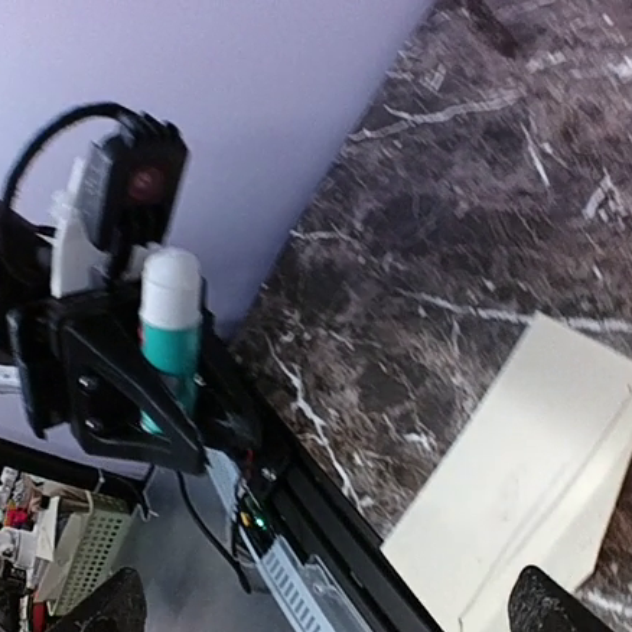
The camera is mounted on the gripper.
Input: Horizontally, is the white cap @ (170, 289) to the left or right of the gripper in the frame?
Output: left
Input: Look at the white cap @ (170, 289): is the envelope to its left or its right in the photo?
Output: right
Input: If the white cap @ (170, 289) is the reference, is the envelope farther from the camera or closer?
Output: farther
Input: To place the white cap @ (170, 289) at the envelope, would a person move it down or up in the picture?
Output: down
